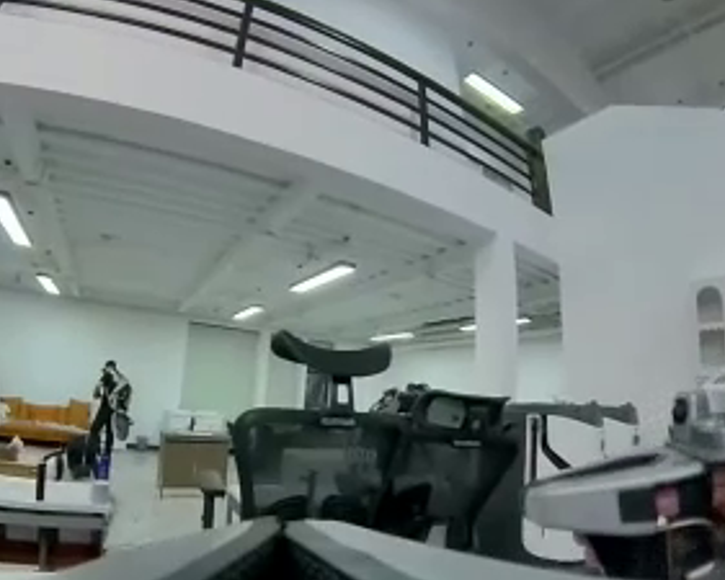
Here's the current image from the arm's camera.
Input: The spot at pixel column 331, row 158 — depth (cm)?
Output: 232.9 centimetres or so.
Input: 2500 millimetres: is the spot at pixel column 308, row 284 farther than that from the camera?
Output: yep
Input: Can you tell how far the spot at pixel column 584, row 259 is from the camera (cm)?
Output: About 343.2 centimetres from the camera.
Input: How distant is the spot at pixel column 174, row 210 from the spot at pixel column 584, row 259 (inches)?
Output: Approximately 143.8 inches.
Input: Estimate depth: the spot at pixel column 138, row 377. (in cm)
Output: 510.4 centimetres.
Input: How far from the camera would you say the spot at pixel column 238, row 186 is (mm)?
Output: The spot at pixel column 238, row 186 sits about 2884 millimetres away.
